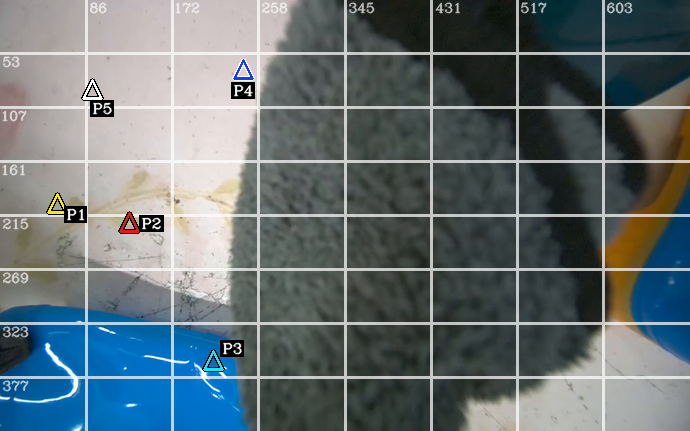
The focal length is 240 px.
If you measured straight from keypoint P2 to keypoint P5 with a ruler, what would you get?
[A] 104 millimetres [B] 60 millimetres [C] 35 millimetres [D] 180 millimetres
[A]

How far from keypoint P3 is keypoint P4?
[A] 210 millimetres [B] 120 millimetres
[A]

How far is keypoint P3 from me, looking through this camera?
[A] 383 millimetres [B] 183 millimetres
[B]

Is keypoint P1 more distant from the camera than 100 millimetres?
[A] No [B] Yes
[B]

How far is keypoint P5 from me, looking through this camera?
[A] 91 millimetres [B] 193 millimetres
[B]

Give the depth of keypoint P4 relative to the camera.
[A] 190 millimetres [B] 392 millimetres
[A]

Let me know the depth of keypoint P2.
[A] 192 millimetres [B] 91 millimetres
[A]

